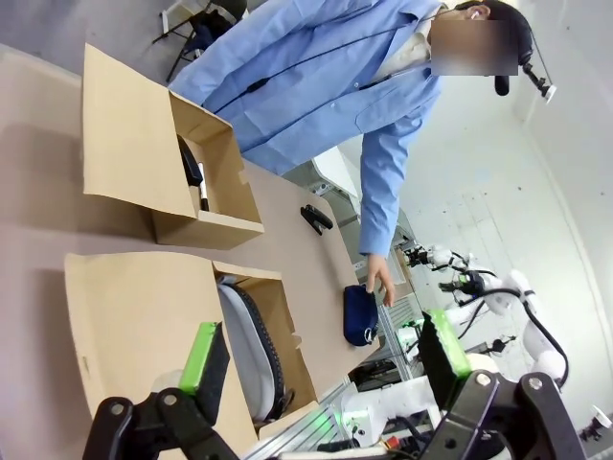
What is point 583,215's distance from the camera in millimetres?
2630

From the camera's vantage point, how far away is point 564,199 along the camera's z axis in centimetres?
290.5

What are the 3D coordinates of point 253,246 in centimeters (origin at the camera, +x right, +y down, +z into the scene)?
(-11.1, 2.5, 72.5)

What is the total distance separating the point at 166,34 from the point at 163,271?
7.643ft

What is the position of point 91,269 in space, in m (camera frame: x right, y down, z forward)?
(-0.216, 0.035, 0.303)

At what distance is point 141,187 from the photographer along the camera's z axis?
1.201ft

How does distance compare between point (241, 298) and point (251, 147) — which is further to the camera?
point (251, 147)

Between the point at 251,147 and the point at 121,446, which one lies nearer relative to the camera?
the point at 121,446

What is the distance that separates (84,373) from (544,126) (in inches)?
157.00

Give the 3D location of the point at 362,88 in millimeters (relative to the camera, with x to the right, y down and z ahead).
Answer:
(131, -340, 754)

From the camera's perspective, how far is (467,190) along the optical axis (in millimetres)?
3398

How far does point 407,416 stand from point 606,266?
288.6cm

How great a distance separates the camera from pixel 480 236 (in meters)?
3.234

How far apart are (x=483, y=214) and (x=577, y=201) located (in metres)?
1.041

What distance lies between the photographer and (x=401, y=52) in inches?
26.85

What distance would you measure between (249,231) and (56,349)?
1.181ft

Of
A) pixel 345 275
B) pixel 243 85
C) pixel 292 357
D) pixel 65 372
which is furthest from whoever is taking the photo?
pixel 345 275

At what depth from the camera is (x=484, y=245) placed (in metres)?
3.195

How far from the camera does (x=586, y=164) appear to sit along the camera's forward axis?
2.425 m

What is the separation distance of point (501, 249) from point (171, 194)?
3.416 m

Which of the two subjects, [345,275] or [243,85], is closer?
[243,85]

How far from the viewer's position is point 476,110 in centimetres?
324.6

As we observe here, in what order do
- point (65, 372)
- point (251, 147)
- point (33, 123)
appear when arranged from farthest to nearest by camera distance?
point (251, 147) → point (33, 123) → point (65, 372)
